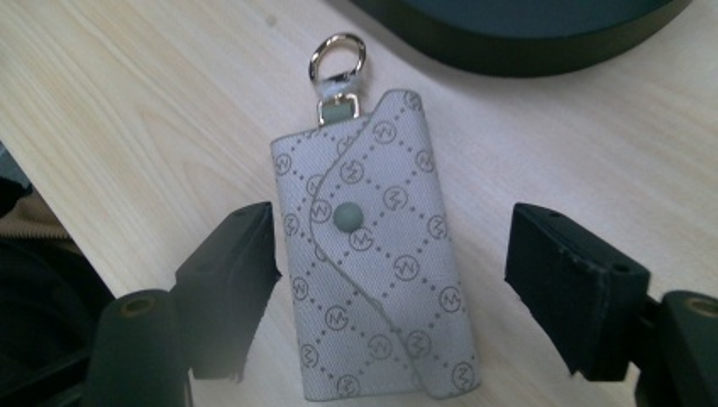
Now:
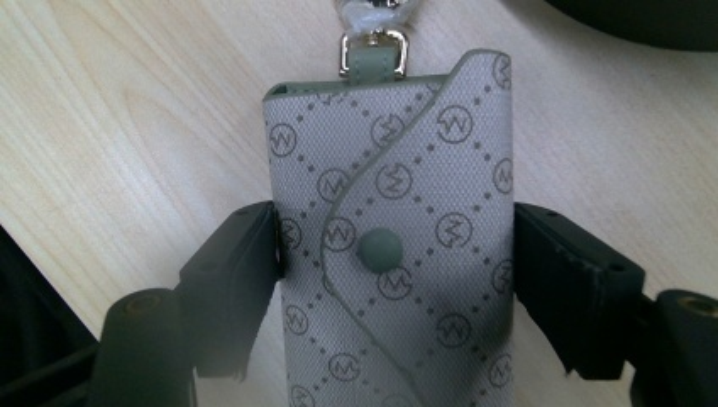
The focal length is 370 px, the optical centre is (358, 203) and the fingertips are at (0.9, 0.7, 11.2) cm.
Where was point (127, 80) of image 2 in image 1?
[186, 155]
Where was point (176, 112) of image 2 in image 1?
[217, 169]
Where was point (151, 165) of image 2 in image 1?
[199, 207]
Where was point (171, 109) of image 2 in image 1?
[213, 168]
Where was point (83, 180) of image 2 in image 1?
[153, 226]
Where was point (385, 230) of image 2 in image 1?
[350, 203]
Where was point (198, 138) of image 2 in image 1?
[230, 183]
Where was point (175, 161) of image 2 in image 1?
[215, 202]
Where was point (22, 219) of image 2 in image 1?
[107, 259]
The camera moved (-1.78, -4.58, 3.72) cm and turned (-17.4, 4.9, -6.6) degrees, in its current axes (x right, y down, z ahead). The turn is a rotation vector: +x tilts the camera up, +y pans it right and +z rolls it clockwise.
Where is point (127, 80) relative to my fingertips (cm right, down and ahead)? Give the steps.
Same point in image 1: (186, 155)
Lens distortion: small
With the camera's turn undone = (186, 155) rotated by (17.4, -4.9, 6.6) degrees = (140, 1)
Shift in y = 1 - 80 = -79 px
Pixels from centre = 1 - 203 = -202 px
Depth = (focal length × move down - pixels from centre × move ahead) / shift = (370 × (-4.58) - (-202) × 3.72) / (-79) = (-1694.6 - (-751.44)) / (-79) = -943.16 / (-79) = 11.9 cm
Right of the camera = (x - centre x) × depth / focal length = (127 - 358) × 11.9 / 370 = -7.4 cm
Down from the camera = (y - centre y) × depth / focal length = (80 - 203) × 11.9 / 370 = -4.0 cm
From the fingertips = (right, down, depth) - fingertips = (-7.4, -4.0, 11.9) - (0.9, 0.7, 11.2) = (-8.3, -4.7, 0.7) cm
Between the fingers? no
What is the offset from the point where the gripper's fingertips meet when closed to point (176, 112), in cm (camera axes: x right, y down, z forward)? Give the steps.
Same point in image 1: (217, 169)
Lens distortion: small
With the camera's turn undone = (217, 169) rotated by (17.4, -4.9, 6.6) degrees = (177, 24)
Shift in y = 24 - 112 = -88 px
Pixels from centre = 24 - 203 = -179 px
Depth = (focal length × move down - pixels from centre × move ahead) / shift = (370 × (-4.58) - (-179) × 3.72) / (-88) = (-1694.6 - (-665.88)) / (-88) = -1028.72 / (-88) = 11.7 cm
Right of the camera = (x - centre x) × depth / focal length = (176 - 358) × 11.7 / 370 = -5.8 cm
Down from the camera = (y - centre y) × depth / focal length = (112 - 203) × 11.7 / 370 = -2.9 cm
From the fingertips = (right, down, depth) - fingertips = (-5.8, -2.9, 11.7) - (0.9, 0.7, 11.2) = (-6.7, -3.6, 0.5) cm
Between the fingers? no
